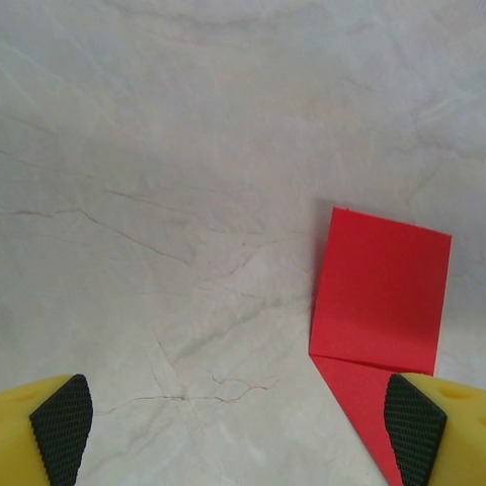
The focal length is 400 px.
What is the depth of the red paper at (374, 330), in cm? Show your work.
Real size: about 13.9 cm
Edges: (358, 433), (393, 221)
Size in pixels = sqrt((393 - 358)^2 + (433 - 221)^2) = 215 px
Distance from the camera = focal length * real size / size in pixels = 400 * 13.9 / 215 = 25.9 cm
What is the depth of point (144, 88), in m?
0.213
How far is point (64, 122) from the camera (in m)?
0.187
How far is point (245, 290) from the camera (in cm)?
22.6
